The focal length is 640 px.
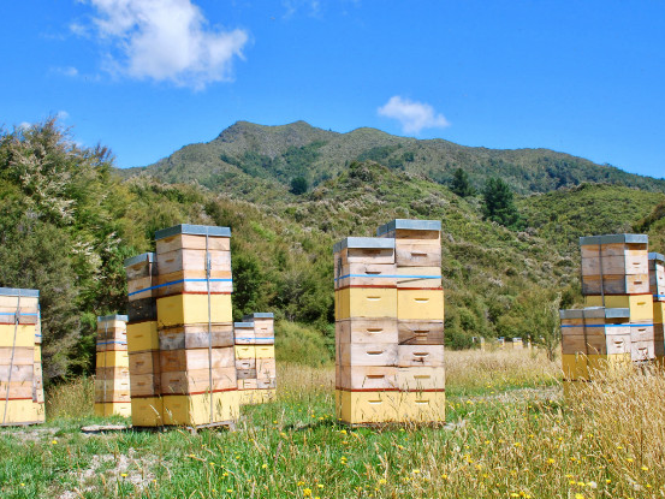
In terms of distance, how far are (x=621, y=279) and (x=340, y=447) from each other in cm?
540

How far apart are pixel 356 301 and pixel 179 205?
30.4 m

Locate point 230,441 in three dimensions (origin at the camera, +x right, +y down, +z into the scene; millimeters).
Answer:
(-926, 1744, 5778)

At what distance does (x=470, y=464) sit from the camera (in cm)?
420

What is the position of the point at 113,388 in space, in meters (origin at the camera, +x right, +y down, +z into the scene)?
(-4.42, 2.82, 12.89)

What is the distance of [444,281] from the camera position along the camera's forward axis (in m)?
43.6

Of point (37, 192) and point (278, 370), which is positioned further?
point (37, 192)

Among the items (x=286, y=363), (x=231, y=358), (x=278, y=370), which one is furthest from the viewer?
(x=286, y=363)

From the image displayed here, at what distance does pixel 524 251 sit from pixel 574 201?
40.9ft

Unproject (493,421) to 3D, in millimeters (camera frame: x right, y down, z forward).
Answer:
(1244, 1327, 4904)

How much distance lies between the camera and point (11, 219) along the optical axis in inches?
757

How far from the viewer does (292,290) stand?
30.8 metres

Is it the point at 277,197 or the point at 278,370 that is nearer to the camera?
the point at 278,370

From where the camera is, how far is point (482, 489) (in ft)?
12.4

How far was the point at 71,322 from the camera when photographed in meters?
18.6

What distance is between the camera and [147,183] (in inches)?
1543

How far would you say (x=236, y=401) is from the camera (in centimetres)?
774

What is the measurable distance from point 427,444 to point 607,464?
1367 millimetres

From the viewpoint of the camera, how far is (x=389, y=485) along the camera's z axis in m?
3.56

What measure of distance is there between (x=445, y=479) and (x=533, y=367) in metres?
12.3

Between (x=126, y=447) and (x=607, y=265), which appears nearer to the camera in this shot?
(x=126, y=447)

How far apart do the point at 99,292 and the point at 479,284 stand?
3032cm

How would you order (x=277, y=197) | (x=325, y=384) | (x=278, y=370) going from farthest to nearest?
(x=277, y=197), (x=278, y=370), (x=325, y=384)
